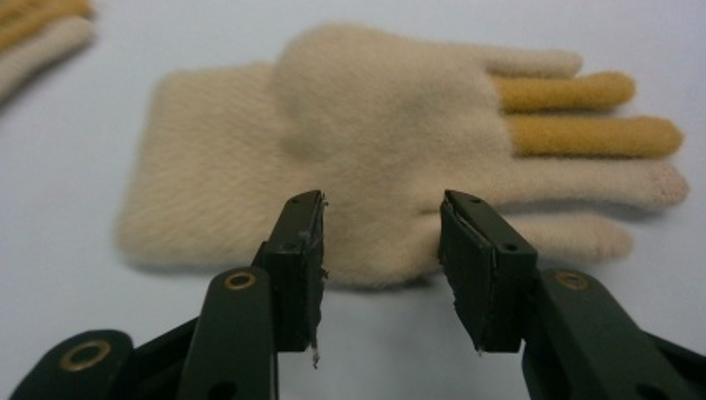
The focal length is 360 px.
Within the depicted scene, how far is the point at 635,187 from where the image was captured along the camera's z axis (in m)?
0.131

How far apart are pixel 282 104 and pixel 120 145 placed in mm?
78

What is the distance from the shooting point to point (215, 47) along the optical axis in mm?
182

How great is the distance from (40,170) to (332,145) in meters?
0.123

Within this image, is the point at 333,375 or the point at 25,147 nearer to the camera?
the point at 333,375

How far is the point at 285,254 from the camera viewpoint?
0.226 feet

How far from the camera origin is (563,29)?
189 millimetres

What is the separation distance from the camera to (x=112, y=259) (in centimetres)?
12.8

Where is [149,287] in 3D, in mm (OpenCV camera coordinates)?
(-70, 30, 124)

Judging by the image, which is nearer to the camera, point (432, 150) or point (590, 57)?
point (432, 150)

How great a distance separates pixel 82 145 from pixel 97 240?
47 mm

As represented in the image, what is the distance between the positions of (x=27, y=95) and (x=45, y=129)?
0.025 meters

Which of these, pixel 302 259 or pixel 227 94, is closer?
pixel 302 259

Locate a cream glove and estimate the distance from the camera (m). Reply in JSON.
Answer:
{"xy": [358, 159], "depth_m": 0.120}

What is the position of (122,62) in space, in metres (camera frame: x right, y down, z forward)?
(-0.114, -0.068, 0.177)

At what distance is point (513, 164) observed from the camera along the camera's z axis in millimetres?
131

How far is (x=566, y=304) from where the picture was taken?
0.199ft

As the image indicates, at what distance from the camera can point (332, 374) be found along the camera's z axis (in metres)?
0.111
